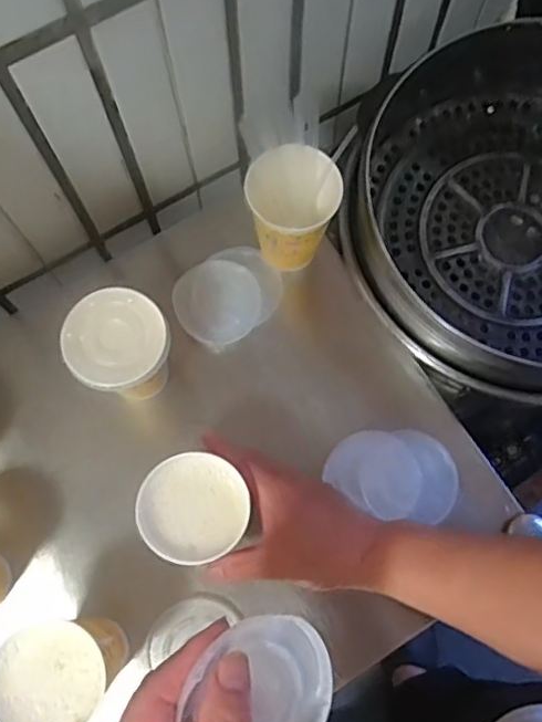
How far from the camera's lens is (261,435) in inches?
22.25

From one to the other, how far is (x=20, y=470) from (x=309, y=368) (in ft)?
0.89

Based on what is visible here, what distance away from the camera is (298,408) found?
0.56m

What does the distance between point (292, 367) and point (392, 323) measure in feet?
0.33

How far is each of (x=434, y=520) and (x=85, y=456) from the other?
0.32 meters

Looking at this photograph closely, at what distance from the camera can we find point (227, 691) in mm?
275

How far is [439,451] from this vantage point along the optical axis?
53.5 cm

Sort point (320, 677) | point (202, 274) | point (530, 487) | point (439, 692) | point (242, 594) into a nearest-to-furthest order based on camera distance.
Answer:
point (320, 677)
point (242, 594)
point (202, 274)
point (530, 487)
point (439, 692)

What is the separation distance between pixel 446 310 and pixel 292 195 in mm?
194

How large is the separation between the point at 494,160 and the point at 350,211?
183mm

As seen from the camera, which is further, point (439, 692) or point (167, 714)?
point (439, 692)

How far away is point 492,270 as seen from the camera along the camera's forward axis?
64.2 cm

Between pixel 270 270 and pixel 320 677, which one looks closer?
pixel 320 677

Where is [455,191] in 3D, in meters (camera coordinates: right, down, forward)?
(0.189, -0.174, 0.661)

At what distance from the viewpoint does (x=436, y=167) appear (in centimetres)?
66.8

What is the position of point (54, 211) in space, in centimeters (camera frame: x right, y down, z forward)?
(-19.5, -13.5, 58.3)

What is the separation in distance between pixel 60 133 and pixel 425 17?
38.1 cm

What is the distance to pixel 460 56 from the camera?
705 millimetres

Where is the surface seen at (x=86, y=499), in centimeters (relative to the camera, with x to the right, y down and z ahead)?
(-16.5, 12.4, 57.3)

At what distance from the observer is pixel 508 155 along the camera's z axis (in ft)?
2.22

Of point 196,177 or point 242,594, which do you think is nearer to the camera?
point 242,594

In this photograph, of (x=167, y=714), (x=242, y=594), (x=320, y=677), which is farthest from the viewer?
(x=242, y=594)

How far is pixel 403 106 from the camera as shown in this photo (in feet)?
2.27
